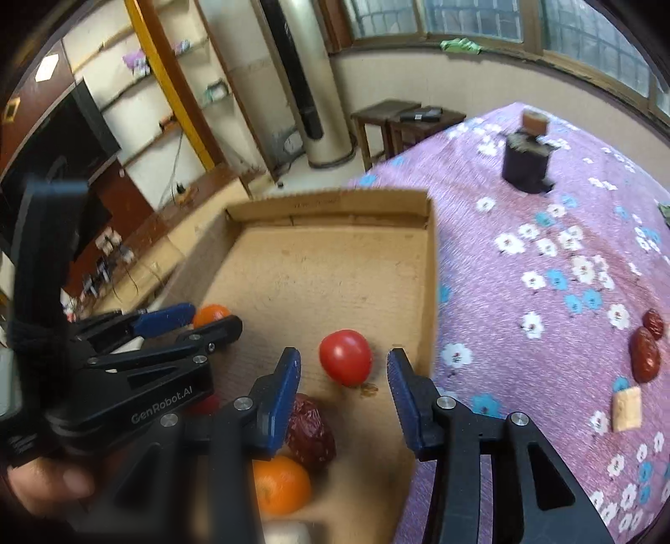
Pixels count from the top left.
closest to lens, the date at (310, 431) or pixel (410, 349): The date at (310, 431).
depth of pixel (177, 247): 1367 millimetres.
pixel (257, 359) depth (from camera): 170 millimetres.
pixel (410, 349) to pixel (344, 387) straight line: 47 millimetres.
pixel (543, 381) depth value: 124 millimetres.
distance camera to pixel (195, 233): 1406 millimetres.
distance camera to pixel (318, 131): 1564 millimetres.
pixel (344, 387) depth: 148 millimetres.
